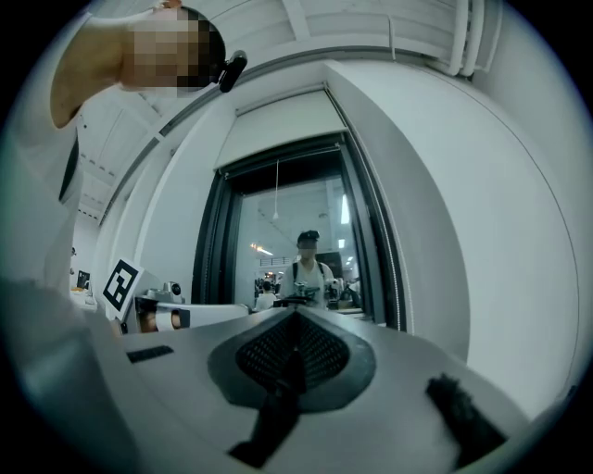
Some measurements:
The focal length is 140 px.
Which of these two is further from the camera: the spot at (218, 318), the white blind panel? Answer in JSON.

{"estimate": "white blind panel"}

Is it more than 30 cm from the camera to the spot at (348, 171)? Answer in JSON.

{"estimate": true}

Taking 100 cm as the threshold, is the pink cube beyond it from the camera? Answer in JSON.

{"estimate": null}

